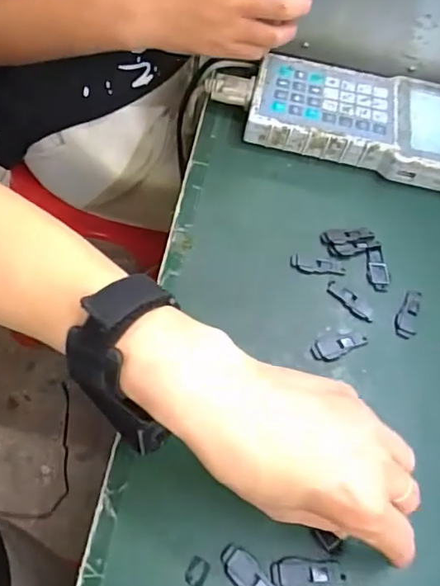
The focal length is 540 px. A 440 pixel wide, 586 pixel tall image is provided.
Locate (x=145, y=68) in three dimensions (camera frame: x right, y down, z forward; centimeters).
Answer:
(-8.6, -26.1, 60.3)

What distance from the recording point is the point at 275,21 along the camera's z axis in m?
0.442

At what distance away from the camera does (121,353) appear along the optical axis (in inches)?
10.47

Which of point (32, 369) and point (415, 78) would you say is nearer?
point (415, 78)

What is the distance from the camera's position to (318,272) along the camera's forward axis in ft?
1.369

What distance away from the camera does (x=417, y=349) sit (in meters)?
0.399

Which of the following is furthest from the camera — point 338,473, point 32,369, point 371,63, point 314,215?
point 32,369

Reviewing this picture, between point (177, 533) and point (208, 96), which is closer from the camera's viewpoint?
point (177, 533)

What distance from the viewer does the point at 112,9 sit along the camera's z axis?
1.440ft

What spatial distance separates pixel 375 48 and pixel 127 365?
391mm

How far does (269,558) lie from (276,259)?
7.86 inches

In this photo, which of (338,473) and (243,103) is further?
(243,103)

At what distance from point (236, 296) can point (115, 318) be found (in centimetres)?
15.2

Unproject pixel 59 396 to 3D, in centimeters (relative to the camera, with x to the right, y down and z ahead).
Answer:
(-31.2, 19.8, 104.5)

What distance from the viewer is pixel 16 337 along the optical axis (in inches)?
42.97

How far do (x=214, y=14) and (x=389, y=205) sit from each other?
21.3 cm

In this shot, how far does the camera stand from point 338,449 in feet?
0.856

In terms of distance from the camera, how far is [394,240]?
43.8 cm

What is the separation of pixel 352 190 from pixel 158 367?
0.272m

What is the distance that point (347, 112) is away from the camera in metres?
0.466

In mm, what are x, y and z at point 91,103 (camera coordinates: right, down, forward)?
(-151, -223, 610)

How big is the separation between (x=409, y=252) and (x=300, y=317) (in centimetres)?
11.0

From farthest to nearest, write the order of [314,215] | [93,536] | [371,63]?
[371,63] > [314,215] > [93,536]
